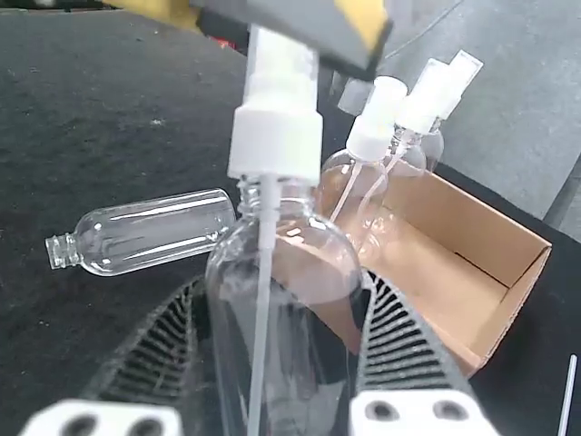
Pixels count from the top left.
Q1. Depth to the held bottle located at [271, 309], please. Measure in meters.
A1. 0.110 meters.

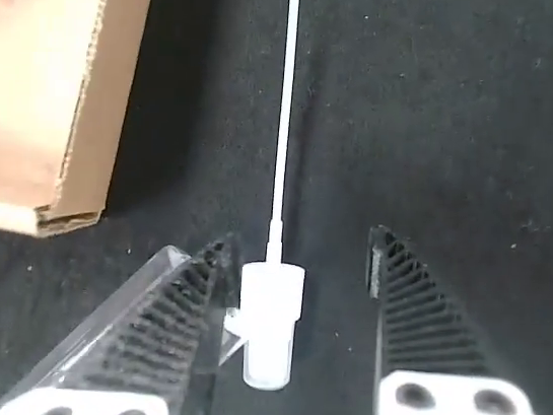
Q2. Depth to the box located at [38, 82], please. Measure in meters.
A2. 0.180 meters.

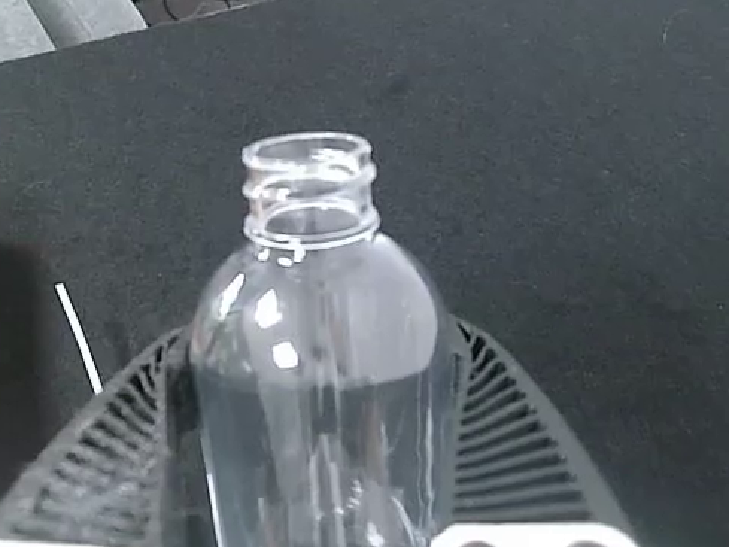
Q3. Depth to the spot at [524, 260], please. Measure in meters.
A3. 0.289 meters.

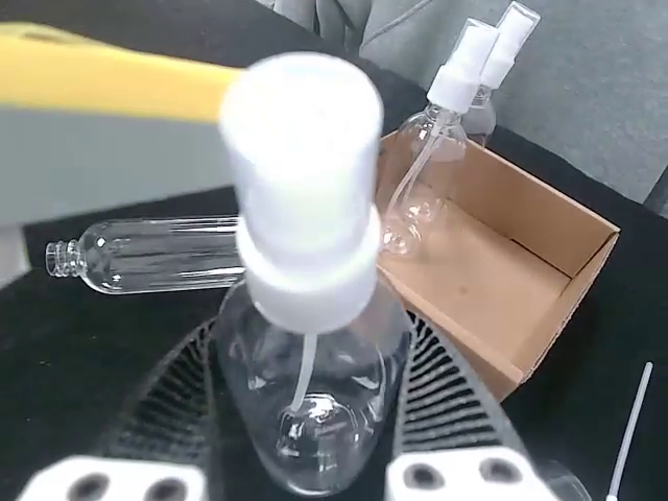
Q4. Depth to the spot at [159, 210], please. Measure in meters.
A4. 0.318 meters.

